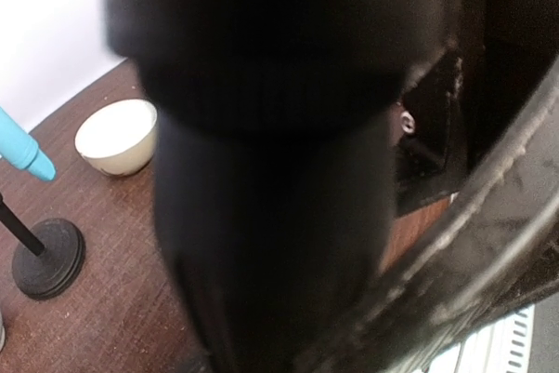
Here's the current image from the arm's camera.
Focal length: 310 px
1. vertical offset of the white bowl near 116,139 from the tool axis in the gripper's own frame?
4.4 cm down.
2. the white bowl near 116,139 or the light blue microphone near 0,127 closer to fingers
The light blue microphone.
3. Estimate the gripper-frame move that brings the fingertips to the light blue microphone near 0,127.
22.7 cm left, 3.9 cm up and 12.4 cm forward.
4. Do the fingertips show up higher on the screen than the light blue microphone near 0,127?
No.
